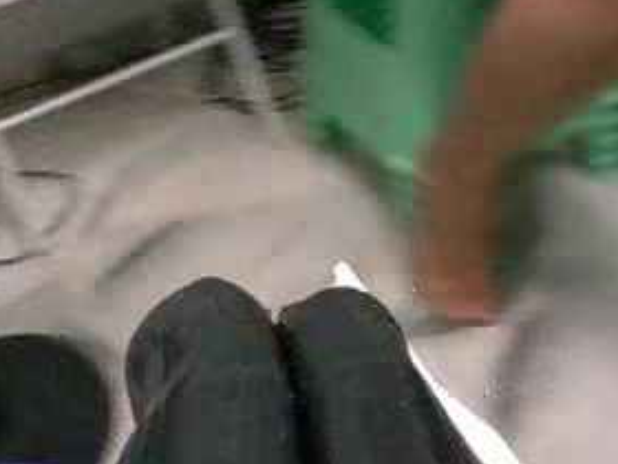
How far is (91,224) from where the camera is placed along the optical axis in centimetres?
128.2

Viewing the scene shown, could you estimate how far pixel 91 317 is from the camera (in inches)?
45.09

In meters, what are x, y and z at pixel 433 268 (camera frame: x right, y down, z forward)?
(0.141, 0.046, 1.075)

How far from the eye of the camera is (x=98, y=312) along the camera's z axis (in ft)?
3.77

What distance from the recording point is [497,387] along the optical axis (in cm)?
101.7

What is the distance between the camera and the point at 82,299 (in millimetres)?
1170

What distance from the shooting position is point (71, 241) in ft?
4.13

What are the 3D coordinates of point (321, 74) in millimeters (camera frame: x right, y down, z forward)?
(12, -214, 1269)

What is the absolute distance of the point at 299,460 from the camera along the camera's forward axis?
0.07 metres

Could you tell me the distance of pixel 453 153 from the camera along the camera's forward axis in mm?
942

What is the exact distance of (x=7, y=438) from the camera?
985 millimetres

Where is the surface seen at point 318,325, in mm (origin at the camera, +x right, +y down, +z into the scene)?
(1, 9, 86)
